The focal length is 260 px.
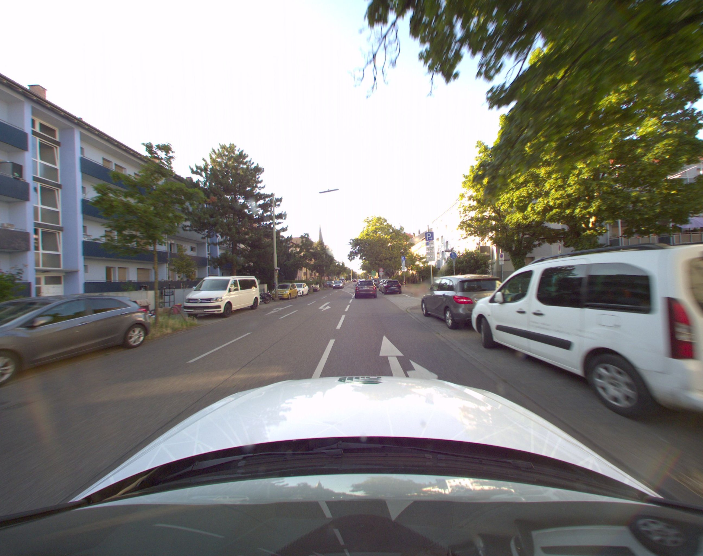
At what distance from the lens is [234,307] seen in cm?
1341

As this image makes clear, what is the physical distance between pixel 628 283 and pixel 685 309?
1.44ft

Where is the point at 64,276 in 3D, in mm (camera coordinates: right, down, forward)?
(-18973, 13, 17121)

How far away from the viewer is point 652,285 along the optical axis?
2571mm

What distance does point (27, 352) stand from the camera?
9.22ft

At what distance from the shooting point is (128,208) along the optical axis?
723 centimetres

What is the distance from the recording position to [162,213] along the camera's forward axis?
356 inches

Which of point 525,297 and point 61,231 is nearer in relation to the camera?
point 525,297

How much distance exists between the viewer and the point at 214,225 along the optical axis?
2229 centimetres

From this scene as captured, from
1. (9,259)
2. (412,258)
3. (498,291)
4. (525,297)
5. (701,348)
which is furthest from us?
(412,258)

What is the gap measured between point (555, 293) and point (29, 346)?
6405mm

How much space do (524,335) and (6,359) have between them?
639cm

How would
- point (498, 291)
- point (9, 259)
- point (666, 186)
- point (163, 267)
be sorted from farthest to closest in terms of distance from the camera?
point (163, 267)
point (9, 259)
point (666, 186)
point (498, 291)

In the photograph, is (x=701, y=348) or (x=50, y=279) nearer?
(x=701, y=348)

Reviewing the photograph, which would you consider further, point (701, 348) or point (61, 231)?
point (61, 231)

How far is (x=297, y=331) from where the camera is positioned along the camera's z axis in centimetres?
788

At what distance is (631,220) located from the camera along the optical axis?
46.2 ft

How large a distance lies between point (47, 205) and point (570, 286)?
27.3 metres

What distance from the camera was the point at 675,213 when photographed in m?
13.3

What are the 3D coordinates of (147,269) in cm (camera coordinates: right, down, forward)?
(-1899, -60, 2396)

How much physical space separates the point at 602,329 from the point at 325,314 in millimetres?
9561

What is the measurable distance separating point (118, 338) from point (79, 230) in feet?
55.0

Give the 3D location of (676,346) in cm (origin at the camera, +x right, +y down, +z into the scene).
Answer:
(294, 63, 241)
